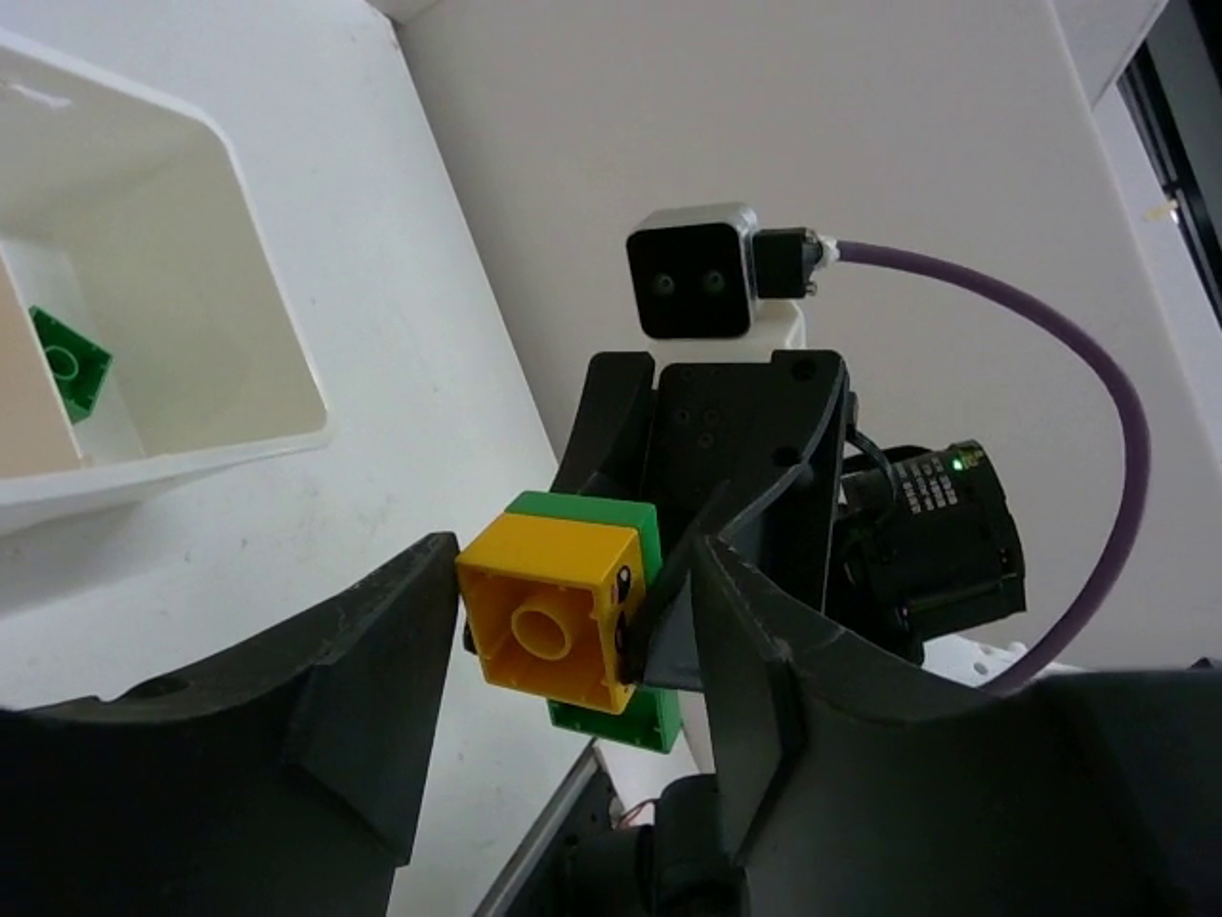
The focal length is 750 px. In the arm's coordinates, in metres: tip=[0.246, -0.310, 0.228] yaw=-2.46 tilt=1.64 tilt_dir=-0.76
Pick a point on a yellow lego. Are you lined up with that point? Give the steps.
Yellow lego: pixel (556, 619)
Spot straight below the gripper: (585, 550)
Offset right in the picture ≈ -0.001 m
Offset up in the picture ≈ -0.015 m
Picture right, in the arm's axes = (cos(yaw), sin(yaw)) = (cos(-2.46), sin(-2.46)) = (-0.777, -0.630)
Picture up, in the arm's axes = (-sin(yaw), cos(yaw)) = (0.630, -0.777)
Move = offset right * picture right + offset up * picture up = -0.001 * (-0.777, -0.630) + (-0.015) * (0.630, -0.777) = (-0.009, 0.012) m
New position = tip + move = (0.246, -0.310) + (-0.009, 0.012) = (0.237, -0.298) m
Distance to move = sqrt((-0.009)^2 + 0.012^2) = 0.015 m
Lined up (within 0.02 m)? 0.015 < 0.02, so yes
